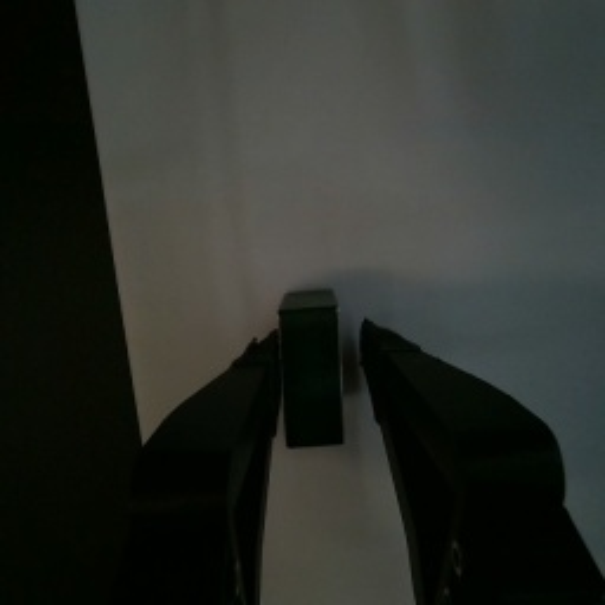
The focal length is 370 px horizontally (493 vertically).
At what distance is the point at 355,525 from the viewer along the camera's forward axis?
17.0 centimetres

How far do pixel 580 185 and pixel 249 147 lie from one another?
0.139m

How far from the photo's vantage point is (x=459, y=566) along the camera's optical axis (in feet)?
0.253

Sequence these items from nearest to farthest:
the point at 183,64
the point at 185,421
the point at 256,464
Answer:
1. the point at 185,421
2. the point at 256,464
3. the point at 183,64

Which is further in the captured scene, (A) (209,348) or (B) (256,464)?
(A) (209,348)

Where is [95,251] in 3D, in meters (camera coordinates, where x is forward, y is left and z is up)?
(0.158, 0.090, 0.017)

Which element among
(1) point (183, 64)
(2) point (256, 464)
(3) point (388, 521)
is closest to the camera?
(2) point (256, 464)

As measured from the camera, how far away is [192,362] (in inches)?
6.41

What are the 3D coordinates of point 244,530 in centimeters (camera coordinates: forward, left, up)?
(10.2, 1.7, -4.7)

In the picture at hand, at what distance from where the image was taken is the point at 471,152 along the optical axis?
0.153 metres

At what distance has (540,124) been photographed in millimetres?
151

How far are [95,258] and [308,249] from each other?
92 mm

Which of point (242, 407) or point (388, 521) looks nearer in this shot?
point (242, 407)

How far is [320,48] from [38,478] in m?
0.190

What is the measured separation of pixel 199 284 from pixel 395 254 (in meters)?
0.085

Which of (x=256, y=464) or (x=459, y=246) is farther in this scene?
(x=459, y=246)

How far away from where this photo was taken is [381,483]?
6.62 inches

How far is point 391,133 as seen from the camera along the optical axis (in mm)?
152

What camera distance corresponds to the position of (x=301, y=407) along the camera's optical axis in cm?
12.6

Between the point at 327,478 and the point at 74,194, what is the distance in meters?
0.144

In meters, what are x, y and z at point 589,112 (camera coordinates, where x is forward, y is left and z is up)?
(0.151, -0.117, 0.059)

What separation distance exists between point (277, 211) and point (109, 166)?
0.236 ft

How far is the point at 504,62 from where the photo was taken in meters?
0.149
